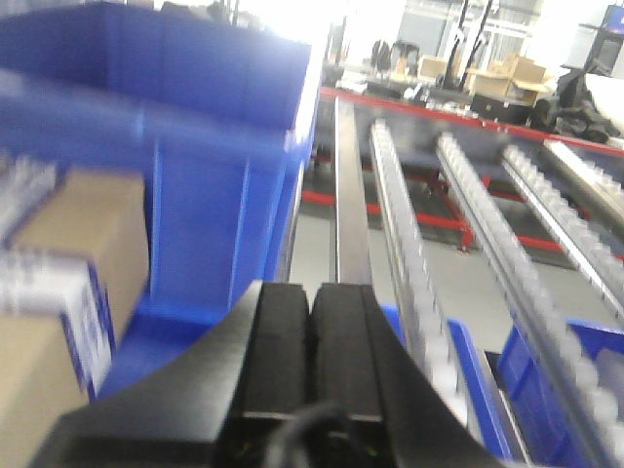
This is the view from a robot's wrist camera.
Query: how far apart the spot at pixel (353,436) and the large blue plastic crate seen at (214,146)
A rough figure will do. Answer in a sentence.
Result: Measured in 3D, the distance from the spot at pixel (353,436) to the large blue plastic crate seen at (214,146) is 27 centimetres.
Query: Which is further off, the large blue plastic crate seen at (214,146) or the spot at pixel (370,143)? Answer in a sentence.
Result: Of the pair the large blue plastic crate seen at (214,146) and the spot at pixel (370,143), the one farther out is the spot at pixel (370,143).
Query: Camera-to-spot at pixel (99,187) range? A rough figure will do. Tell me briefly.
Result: The depth of the spot at pixel (99,187) is 33 centimetres.
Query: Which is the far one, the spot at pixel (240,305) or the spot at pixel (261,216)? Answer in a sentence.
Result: Between the spot at pixel (240,305) and the spot at pixel (261,216), the more distant from the lens is the spot at pixel (261,216).
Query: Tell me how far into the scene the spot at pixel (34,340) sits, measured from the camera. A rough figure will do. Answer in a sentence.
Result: Looking through the camera, the spot at pixel (34,340) is about 24 centimetres away.
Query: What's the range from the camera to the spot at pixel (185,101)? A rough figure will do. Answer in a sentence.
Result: From where the picture was taken, the spot at pixel (185,101) is about 76 centimetres away.
